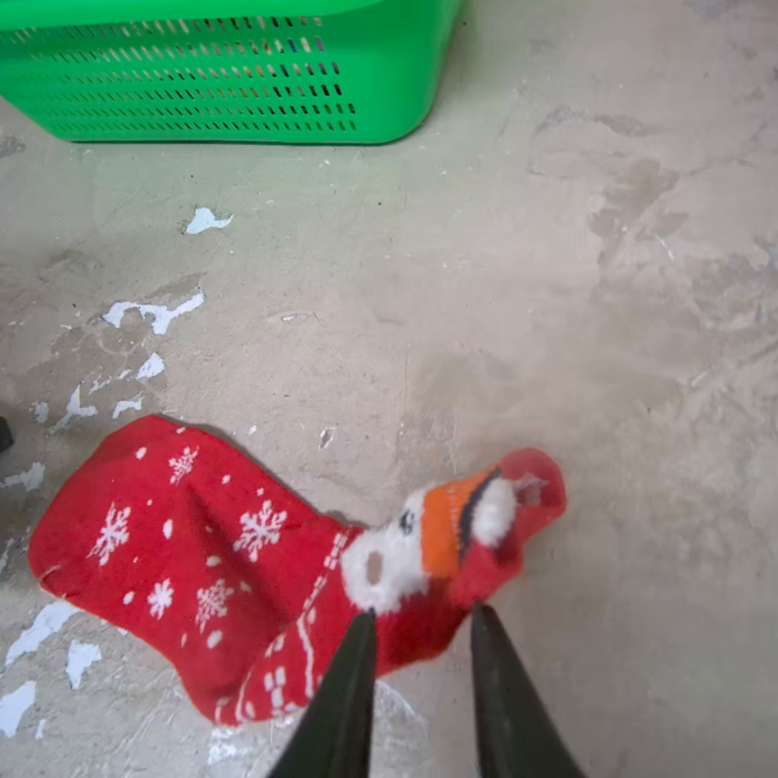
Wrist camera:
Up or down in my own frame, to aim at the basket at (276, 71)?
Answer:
up
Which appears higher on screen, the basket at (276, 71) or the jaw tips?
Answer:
the basket at (276, 71)
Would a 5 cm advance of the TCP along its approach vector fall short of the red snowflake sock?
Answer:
yes
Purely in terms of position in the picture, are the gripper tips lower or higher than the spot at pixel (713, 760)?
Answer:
higher
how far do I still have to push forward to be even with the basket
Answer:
21.9 cm
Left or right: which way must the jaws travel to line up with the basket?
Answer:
left
